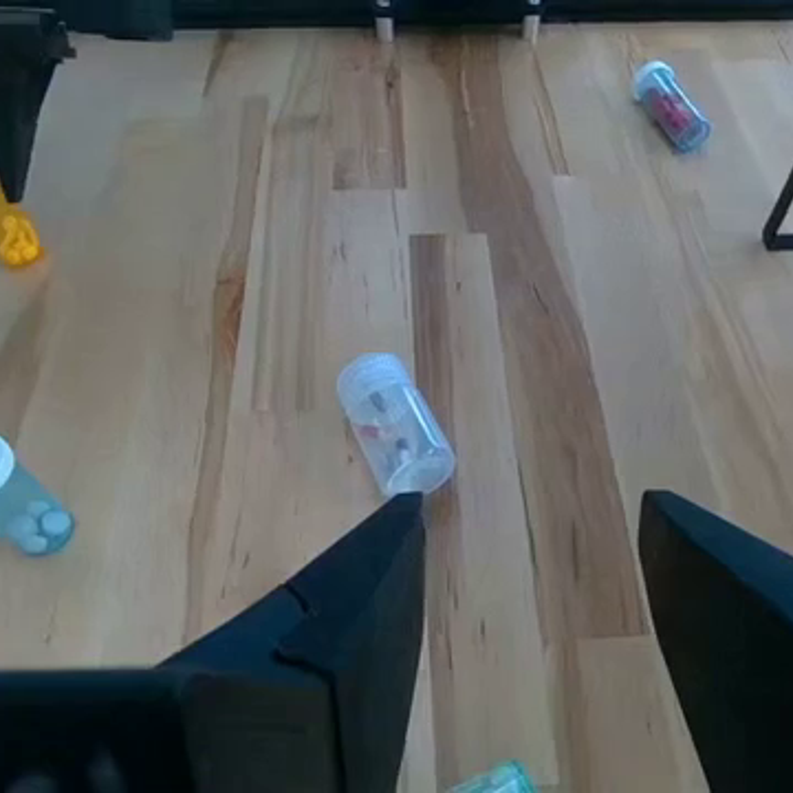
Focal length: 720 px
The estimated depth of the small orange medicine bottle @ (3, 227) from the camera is fourteen inches.
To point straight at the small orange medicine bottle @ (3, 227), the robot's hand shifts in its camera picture up.
